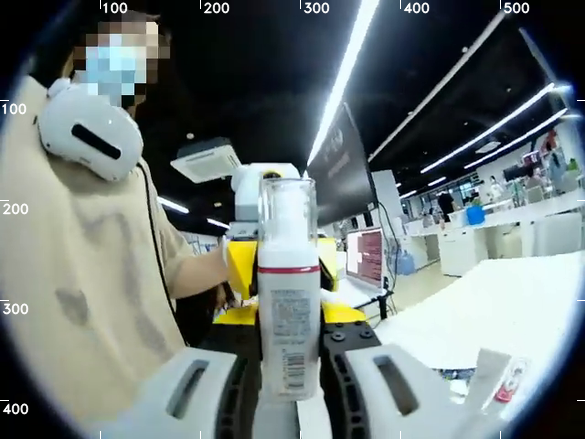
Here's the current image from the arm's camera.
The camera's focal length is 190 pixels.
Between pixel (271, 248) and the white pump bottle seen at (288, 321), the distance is 0.04 metres.
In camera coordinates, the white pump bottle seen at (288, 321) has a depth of 0.08 metres.
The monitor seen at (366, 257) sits 0.73 metres from the camera.
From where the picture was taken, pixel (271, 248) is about 0.09 metres away.
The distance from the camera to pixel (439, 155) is 3.86 metres.
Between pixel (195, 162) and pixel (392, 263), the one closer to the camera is pixel (195, 162).
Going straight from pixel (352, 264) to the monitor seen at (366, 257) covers 0.14 metres.
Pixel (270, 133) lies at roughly 2.56 metres from the camera.
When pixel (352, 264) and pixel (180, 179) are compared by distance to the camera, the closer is pixel (352, 264).
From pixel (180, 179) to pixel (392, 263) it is 4.40 metres.
